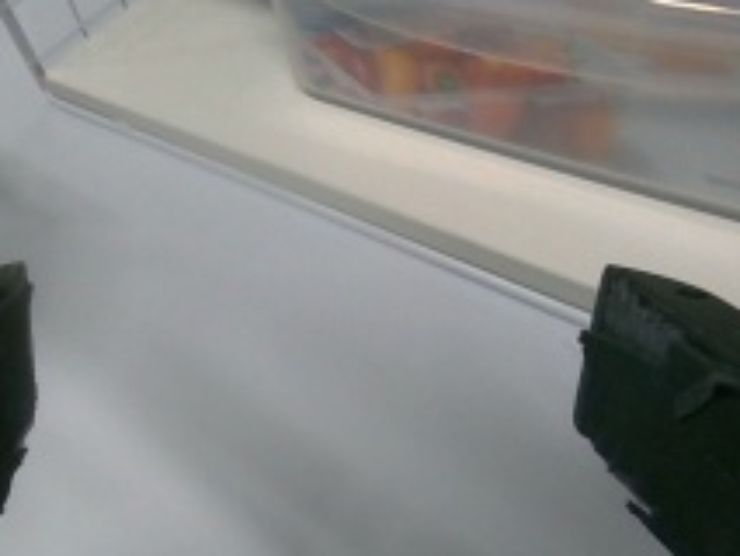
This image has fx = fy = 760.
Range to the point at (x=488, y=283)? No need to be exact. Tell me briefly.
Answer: Seen from the camera, the point at (x=488, y=283) lies at a depth of 213 mm.
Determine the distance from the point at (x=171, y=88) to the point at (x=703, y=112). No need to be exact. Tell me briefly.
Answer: As the crow flies, the point at (x=171, y=88) to the point at (x=703, y=112) is 178 mm.
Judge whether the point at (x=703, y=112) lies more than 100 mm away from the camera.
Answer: Yes
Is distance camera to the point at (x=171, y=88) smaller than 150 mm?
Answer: No
